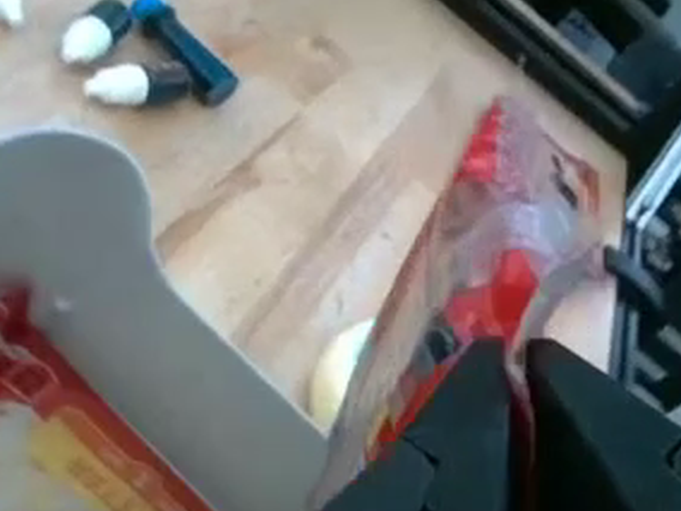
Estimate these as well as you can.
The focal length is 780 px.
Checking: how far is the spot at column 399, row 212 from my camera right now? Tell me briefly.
Approximately 16.9 in.
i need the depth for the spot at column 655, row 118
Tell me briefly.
Depth: 26.0 in.
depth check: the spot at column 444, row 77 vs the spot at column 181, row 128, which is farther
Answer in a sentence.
The spot at column 444, row 77 is more distant.
